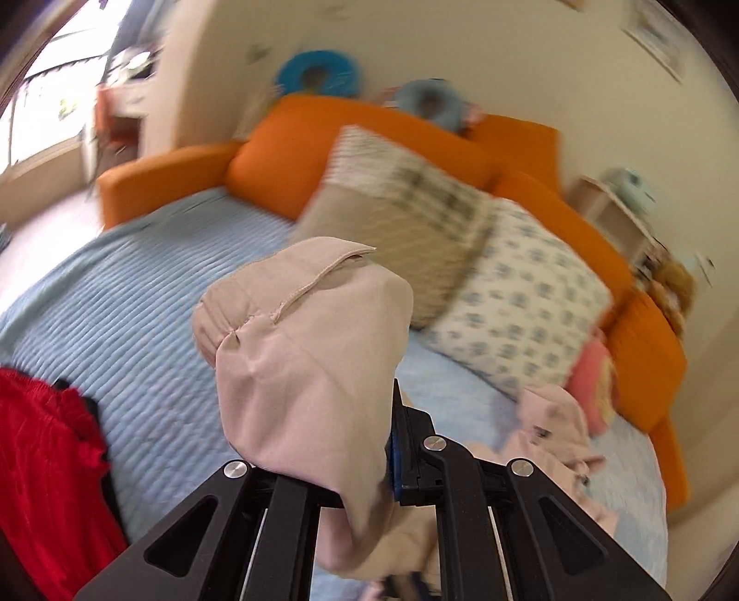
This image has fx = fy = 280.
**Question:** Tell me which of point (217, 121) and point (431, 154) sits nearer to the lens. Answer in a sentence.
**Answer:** Out of point (217, 121) and point (431, 154), closest to the camera is point (431, 154).

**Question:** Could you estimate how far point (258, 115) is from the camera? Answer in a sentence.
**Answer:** Seen from the camera, point (258, 115) lies at a depth of 79.7 centimeters.

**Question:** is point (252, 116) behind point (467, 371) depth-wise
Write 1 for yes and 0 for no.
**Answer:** 1

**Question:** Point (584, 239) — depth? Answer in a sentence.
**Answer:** Point (584, 239) is at a depth of 61.7 centimeters.

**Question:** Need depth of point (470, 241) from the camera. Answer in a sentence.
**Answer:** The depth at point (470, 241) is 58.0 centimeters.

